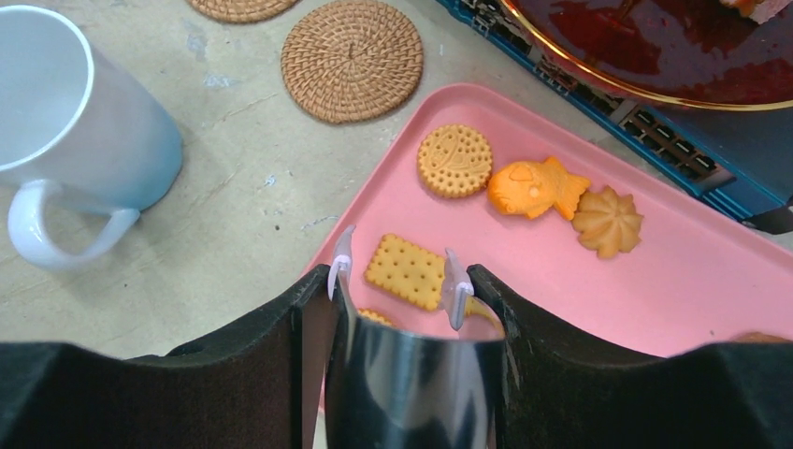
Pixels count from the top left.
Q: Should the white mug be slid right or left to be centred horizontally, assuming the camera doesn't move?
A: right
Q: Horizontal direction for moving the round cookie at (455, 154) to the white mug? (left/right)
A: left
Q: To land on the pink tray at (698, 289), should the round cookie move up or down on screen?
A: down
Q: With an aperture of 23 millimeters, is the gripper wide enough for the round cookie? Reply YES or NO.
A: NO
